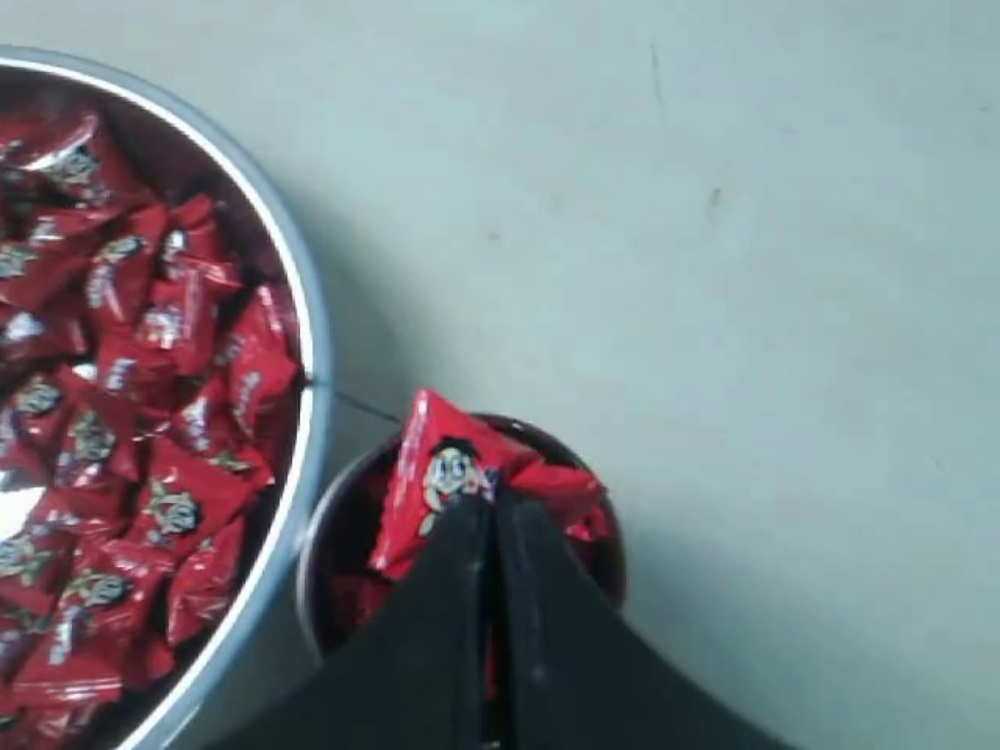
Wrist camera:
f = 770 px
A gripper closing on the red candy located at (189, 499) needs an opening of about 1.0 inches.
Along the camera's viewing axis, the red candy located at (189, 499) is 8.3 inches out.
The camera is separated from the steel bowl located at (178, 149) by 9.4 inches.
